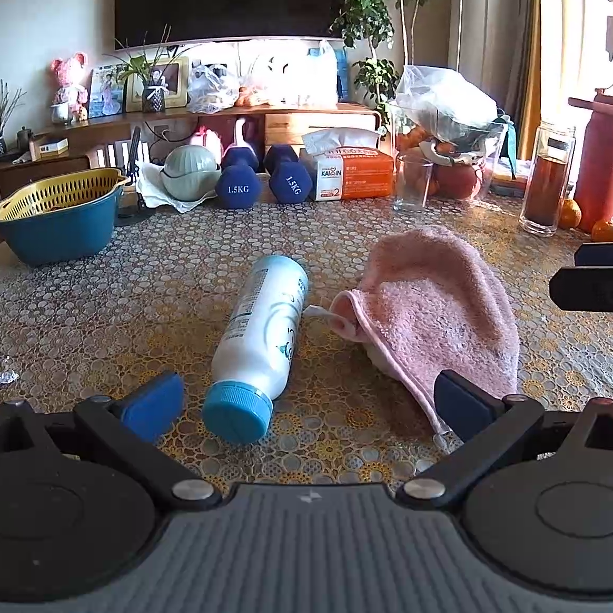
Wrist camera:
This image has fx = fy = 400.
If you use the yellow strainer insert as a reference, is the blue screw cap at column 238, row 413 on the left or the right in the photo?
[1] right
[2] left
[1]

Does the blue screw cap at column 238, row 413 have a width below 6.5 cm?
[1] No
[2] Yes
[2]

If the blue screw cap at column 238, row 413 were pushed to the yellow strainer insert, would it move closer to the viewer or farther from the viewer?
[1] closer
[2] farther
[2]

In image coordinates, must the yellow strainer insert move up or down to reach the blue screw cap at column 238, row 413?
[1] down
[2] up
[1]

